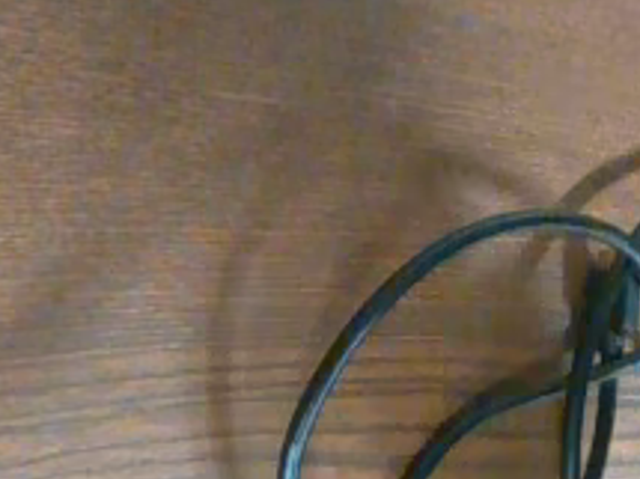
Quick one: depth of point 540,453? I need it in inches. Around 12 in.
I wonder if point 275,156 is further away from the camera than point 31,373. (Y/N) Y.
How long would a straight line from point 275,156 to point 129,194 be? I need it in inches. Around 2 in.
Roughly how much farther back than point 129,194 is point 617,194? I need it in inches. Around 4 in.
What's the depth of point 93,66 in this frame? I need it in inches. Around 9 in.
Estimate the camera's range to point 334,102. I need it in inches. Around 11 in.
